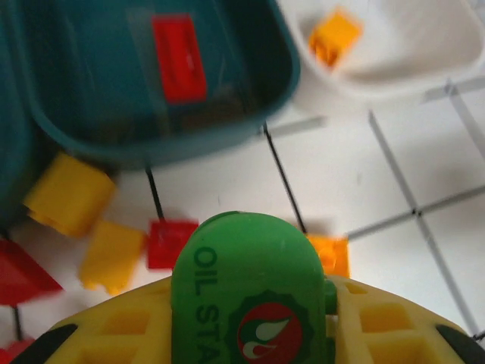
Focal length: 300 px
Question: Of the green brick at (x=246, y=273) and the red brick at (x=178, y=57), is the red brick at (x=178, y=57) the one that isn't nearer the camera?
Answer: yes

Question: With the picture turned half a revolution, where would the red brick at (x=178, y=57) lie relative to the gripper, right or left?
Answer: right

Question: To separate the red brick at (x=178, y=57) from the gripper, is it good advice to move the red brick at (x=178, y=57) toward the camera image's right?
Answer: no

